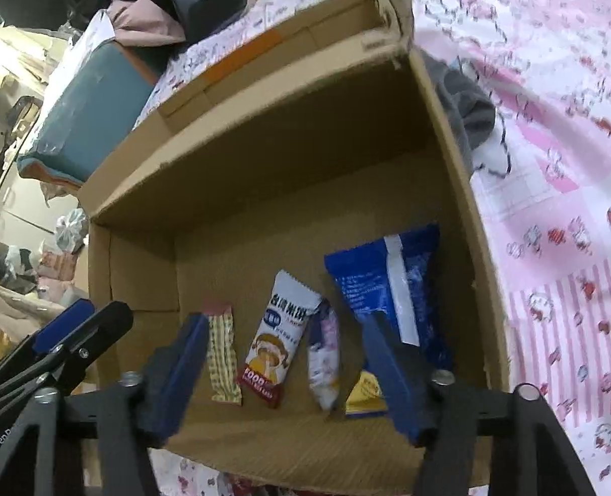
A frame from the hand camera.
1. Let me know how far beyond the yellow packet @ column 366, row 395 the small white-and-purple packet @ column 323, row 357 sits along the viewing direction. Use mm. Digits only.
27
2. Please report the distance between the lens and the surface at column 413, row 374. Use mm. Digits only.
81
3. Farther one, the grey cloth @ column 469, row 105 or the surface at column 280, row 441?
grey cloth @ column 469, row 105
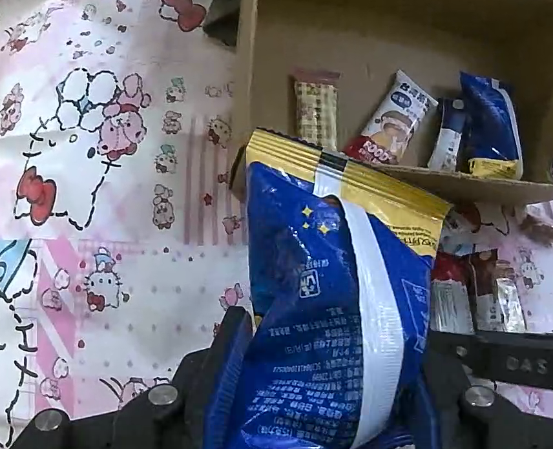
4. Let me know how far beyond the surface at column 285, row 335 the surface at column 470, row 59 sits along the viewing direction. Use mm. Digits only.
244
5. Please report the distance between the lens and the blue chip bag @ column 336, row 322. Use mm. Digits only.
88
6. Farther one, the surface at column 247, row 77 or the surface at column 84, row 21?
surface at column 84, row 21
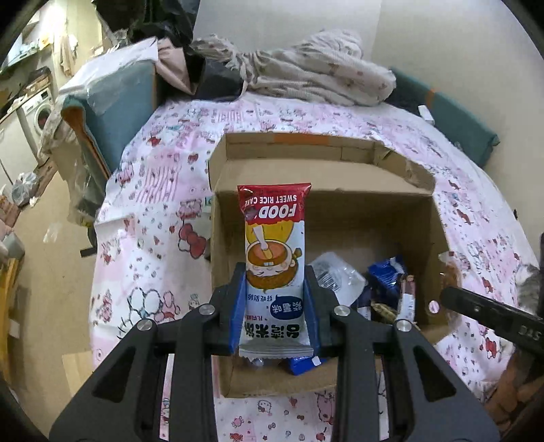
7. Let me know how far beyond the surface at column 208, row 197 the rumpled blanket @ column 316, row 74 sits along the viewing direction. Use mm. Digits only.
391
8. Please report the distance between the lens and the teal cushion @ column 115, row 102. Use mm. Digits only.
319
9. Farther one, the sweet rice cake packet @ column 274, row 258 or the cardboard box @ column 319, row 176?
cardboard box
